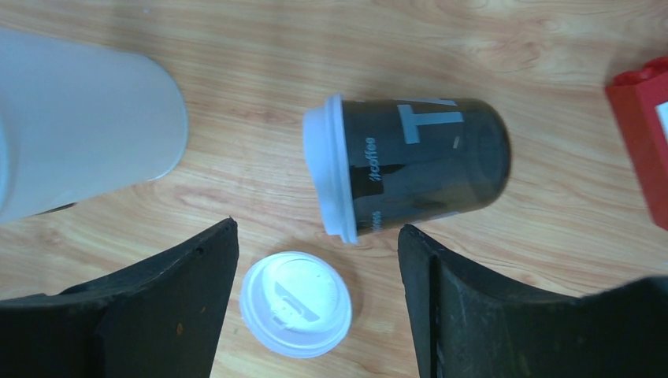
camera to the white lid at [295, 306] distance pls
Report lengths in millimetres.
The camera is 287 millimetres from the white lid at [295, 306].
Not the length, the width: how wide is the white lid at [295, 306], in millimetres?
About 93 millimetres across.
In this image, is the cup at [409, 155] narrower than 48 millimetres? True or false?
False.
